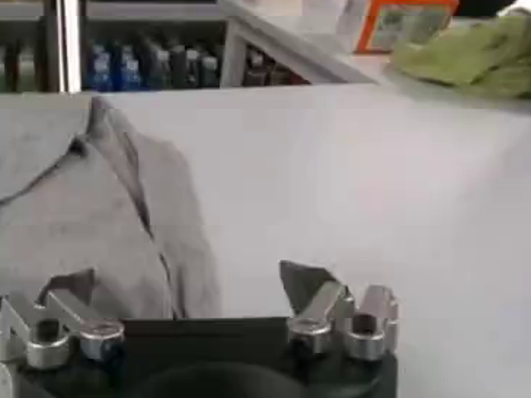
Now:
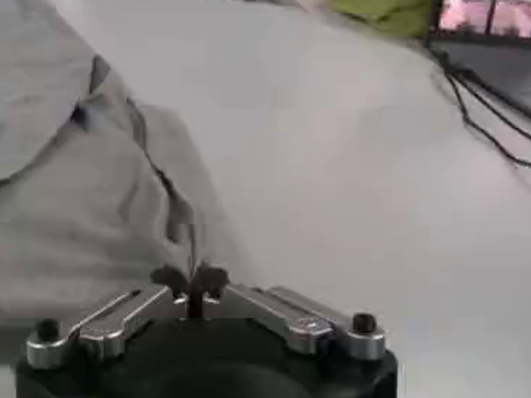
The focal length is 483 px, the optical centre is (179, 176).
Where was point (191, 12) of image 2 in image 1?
[256, 118]
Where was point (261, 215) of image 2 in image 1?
out of view
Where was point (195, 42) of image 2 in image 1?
[284, 170]
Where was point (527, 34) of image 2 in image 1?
out of view
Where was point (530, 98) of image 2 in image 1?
out of view
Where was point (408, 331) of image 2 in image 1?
out of view
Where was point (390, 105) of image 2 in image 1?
out of view
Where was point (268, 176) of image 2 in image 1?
out of view
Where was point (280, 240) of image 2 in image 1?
out of view
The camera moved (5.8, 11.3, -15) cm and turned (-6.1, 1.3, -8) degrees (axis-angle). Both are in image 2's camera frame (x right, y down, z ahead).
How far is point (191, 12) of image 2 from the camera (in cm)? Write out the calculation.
Match in image 1: (256, 118)
Lens distortion: small
Corrected for the turn = (256, 118) rotated by (6.1, -1.3, 8) degrees = (257, 76)
Shift in x = 257 - 191 = 66 px
Pixels from centre = 257 - 179 = 78 px
Depth = (focal length × move right - pixels from centre × move ahead) / shift = (483 × 5.8 - 78 × (-15)) / 66 = (2801.4 - (-1170)) / 66 = 3971.4 / 66 = 60.2 cm
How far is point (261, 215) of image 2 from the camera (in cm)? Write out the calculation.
Match in image 1: out of view, so can't triangulate
Depth ≈ 31.5 cm
